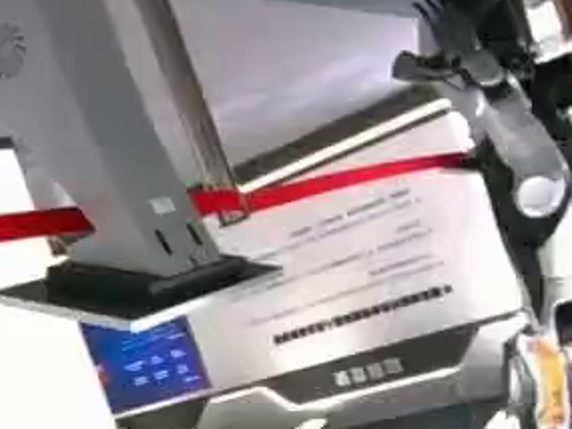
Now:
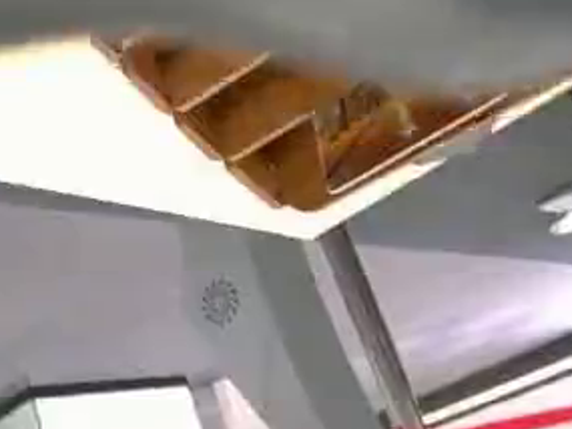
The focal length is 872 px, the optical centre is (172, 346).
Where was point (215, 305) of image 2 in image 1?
[1, 54]
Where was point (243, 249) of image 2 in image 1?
out of view
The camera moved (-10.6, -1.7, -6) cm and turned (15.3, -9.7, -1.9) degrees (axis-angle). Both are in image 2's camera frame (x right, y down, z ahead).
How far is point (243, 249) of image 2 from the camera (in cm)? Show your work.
Same point in image 1: out of view, so can't triangulate
Depth ≈ 163.7 cm
